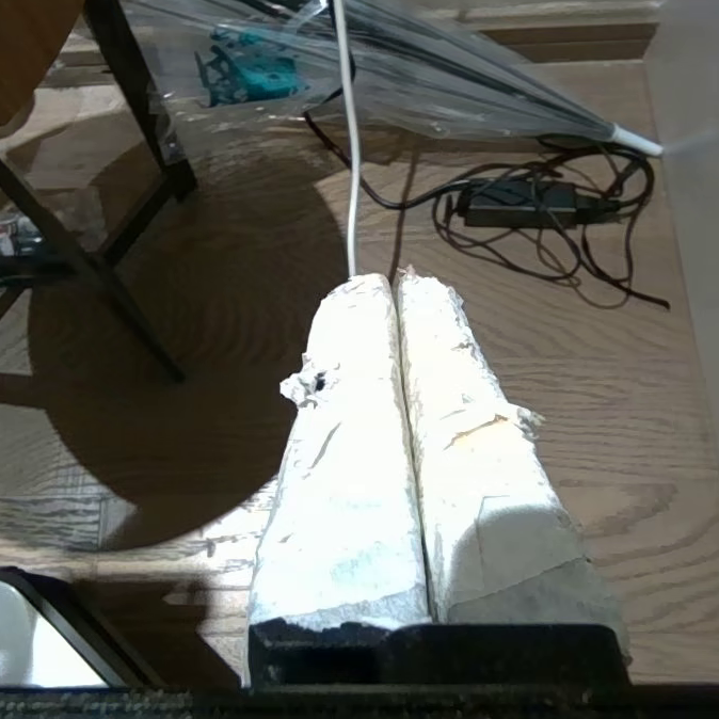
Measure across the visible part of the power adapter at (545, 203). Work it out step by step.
Real size: about 15.6 cm
Edge pixels: (460, 203), (609, 203)
Apparent size = 609 - 460 = 149 px
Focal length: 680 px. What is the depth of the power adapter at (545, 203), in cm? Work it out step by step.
Depth = focal length * real size / apparent size = 680 * 15.6 / 149 = 71.2 cm
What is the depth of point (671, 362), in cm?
65.7
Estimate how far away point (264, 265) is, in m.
0.73
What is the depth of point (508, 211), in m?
0.71
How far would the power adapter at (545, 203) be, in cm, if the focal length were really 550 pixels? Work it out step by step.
Depth = focal length * real size / apparent size = 550 * 15.6 / 149 = 57.6 cm
